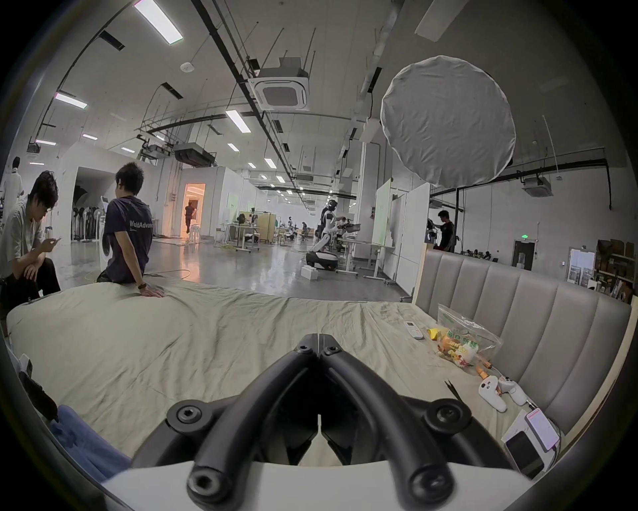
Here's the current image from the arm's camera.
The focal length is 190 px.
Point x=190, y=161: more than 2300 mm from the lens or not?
yes
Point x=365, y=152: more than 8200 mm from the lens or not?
no
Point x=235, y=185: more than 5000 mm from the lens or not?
yes
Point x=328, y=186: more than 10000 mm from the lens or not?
no
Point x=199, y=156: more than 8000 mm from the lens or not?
no
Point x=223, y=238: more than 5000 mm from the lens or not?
yes
